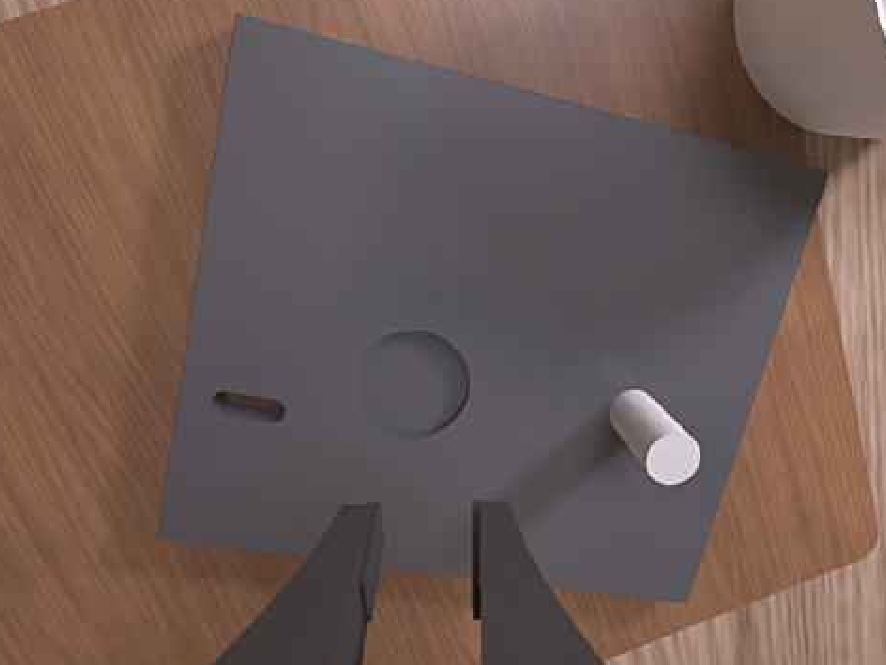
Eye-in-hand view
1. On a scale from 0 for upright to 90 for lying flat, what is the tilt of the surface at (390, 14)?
approximately 90°
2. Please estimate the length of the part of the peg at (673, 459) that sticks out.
approximately 3.8 centimetres
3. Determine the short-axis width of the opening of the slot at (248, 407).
approximately 0.9 centimetres
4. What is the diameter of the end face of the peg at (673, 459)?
approximately 1.8 centimetres
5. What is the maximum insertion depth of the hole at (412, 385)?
approximately 0.5 centimetres
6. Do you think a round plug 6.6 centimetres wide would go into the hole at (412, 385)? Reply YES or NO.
NO
